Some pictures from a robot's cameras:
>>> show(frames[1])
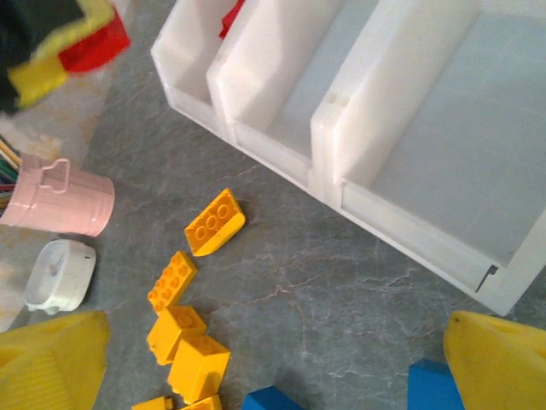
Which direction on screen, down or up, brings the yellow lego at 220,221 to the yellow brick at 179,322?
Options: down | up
down
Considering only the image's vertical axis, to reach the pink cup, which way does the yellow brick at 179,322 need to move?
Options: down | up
up
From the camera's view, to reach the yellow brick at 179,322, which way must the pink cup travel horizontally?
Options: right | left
right
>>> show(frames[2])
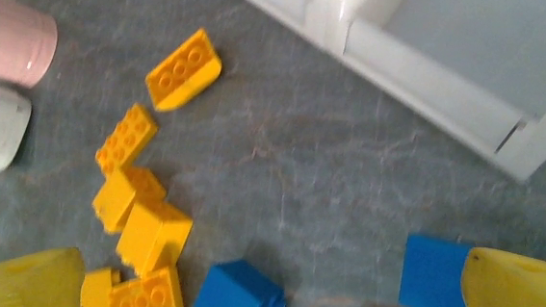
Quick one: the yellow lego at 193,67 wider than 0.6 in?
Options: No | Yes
Yes
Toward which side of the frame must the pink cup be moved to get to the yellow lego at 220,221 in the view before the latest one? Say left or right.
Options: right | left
right
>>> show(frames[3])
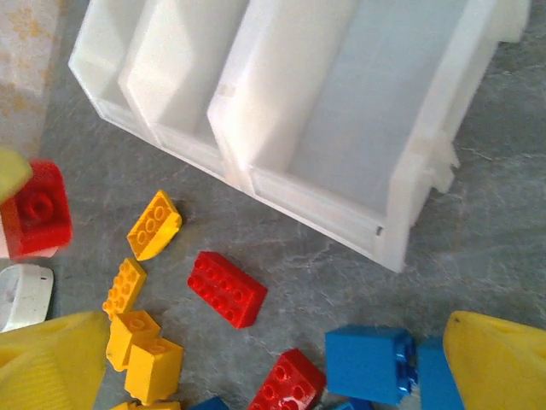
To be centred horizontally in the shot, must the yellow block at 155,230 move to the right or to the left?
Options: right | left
right
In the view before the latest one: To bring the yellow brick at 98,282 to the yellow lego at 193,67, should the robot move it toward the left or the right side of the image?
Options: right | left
right
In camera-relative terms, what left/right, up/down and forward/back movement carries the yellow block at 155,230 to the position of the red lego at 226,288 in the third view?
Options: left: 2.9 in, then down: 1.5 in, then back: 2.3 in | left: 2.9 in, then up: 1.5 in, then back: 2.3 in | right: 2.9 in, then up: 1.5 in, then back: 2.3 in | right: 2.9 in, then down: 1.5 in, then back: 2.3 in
right: 2.9 in, then down: 1.5 in, then back: 2.3 in
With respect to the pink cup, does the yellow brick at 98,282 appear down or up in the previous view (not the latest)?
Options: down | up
down
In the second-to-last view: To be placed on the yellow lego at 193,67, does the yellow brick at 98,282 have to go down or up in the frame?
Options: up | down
up
